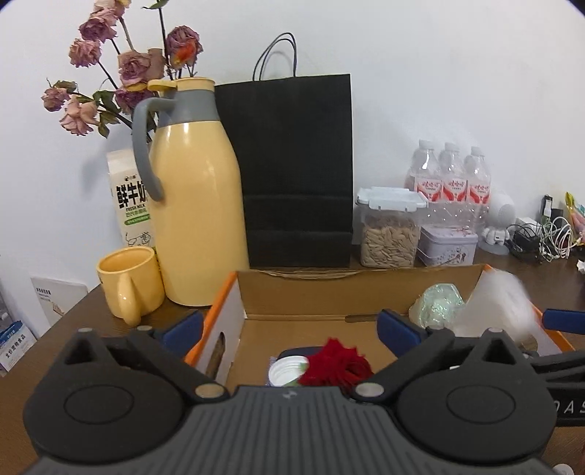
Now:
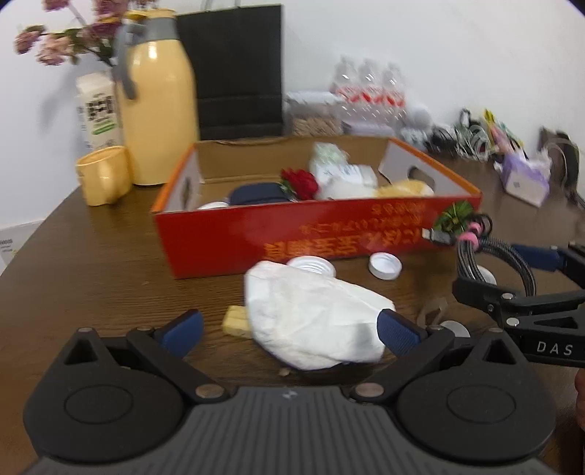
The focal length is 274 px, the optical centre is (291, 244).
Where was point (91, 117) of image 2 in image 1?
[122, 204]
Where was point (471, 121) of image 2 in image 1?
[552, 209]
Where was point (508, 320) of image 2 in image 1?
on the gripper
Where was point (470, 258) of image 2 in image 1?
out of view
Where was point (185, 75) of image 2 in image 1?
[228, 171]
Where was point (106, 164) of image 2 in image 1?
[127, 279]
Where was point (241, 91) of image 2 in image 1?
[301, 188]
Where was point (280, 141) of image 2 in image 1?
[347, 276]
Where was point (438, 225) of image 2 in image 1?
hidden
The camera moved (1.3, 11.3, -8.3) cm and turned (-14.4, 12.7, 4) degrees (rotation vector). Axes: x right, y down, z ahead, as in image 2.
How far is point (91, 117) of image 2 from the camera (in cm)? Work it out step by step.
Same point in image 1: (122, 204)
Lens distortion: too large to triangulate
Depth by eye ≈ 38.6 cm
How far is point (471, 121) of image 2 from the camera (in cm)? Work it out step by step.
Same point in image 1: (552, 209)
Lens distortion: too large to triangulate
Depth by eye ≈ 63.6 cm
